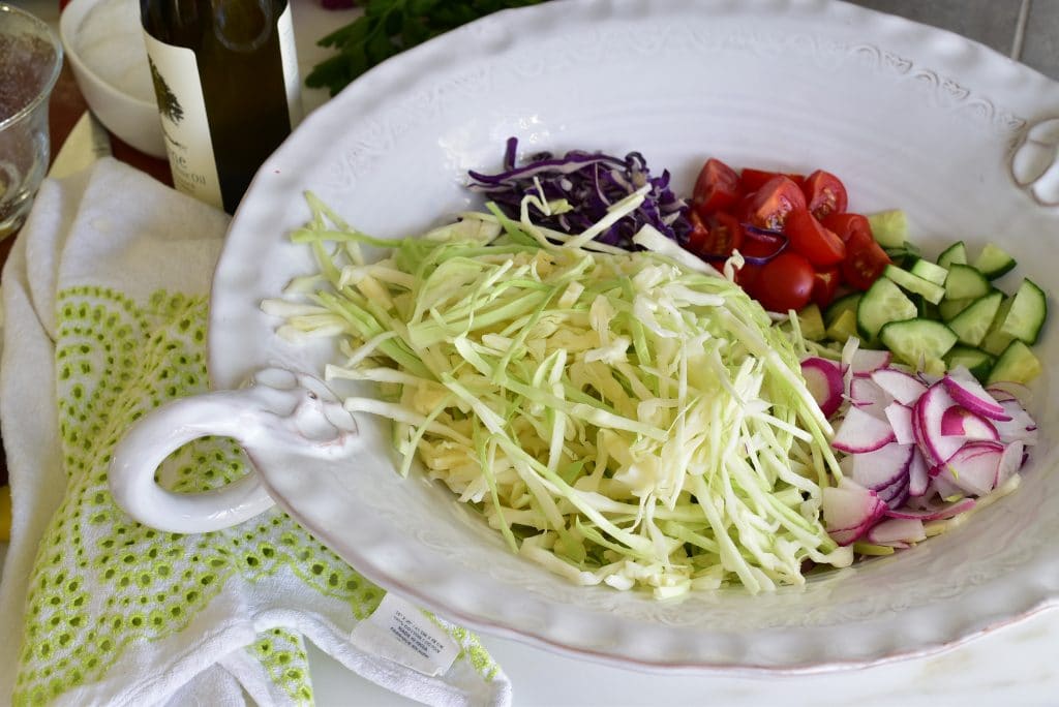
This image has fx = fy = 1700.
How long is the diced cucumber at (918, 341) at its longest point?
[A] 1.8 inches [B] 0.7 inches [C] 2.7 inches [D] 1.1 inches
[D]
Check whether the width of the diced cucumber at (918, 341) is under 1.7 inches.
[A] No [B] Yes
[B]
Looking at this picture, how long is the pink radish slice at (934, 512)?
1.2 inches
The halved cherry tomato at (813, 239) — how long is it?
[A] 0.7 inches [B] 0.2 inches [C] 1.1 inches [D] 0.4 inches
[C]
